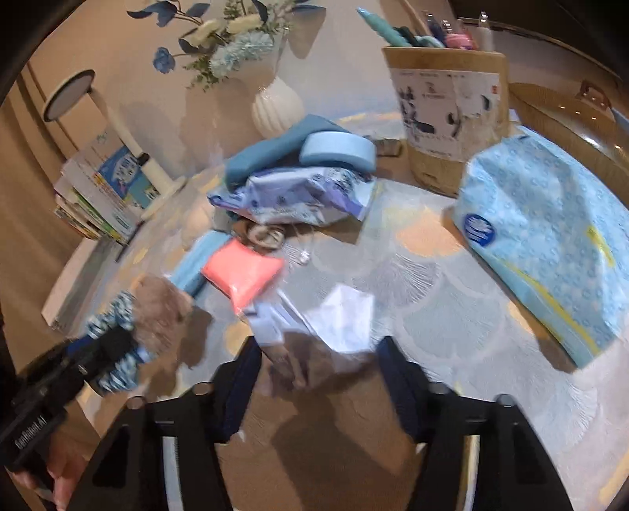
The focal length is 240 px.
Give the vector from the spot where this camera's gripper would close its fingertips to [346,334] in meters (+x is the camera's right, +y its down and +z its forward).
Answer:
(0.015, -0.005, 0.004)

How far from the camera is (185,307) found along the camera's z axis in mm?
135

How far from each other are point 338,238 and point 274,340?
4.05 inches

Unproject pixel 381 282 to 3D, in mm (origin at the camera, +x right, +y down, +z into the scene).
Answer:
(40, 3, 150)

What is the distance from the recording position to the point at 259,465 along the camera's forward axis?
0.349ft

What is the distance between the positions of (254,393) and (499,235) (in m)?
0.176

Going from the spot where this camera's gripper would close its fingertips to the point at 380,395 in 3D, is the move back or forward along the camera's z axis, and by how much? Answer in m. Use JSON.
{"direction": "back", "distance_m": 0.018}

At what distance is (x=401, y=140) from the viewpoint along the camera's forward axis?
0.243 m

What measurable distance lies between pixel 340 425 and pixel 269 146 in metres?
0.204

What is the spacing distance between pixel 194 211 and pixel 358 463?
11.18 inches

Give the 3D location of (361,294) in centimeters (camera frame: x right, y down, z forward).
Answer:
(2.7, 1.0, 15.0)

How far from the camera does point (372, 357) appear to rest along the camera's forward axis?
0.408ft

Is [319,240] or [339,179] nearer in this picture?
[339,179]

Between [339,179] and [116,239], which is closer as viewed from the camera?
[339,179]

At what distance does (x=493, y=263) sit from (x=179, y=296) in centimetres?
19.3

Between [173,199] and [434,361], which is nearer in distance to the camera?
[434,361]

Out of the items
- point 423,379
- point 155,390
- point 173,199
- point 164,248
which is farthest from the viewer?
point 173,199

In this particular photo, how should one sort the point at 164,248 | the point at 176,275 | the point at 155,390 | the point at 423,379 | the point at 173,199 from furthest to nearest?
1. the point at 173,199
2. the point at 164,248
3. the point at 176,275
4. the point at 155,390
5. the point at 423,379

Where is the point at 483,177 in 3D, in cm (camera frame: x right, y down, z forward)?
(9.9, -6.0, 11.1)

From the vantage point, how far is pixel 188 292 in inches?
7.73

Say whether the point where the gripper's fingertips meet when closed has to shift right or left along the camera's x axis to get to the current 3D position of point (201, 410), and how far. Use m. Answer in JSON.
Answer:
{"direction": "left", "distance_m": 0.038}

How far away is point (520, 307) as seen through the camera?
10.1 cm

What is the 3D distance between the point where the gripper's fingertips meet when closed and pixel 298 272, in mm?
69

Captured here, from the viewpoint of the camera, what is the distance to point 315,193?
0.540 ft

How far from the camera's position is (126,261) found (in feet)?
1.258

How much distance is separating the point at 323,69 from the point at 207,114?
271 millimetres

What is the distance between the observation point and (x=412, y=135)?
15.6 cm
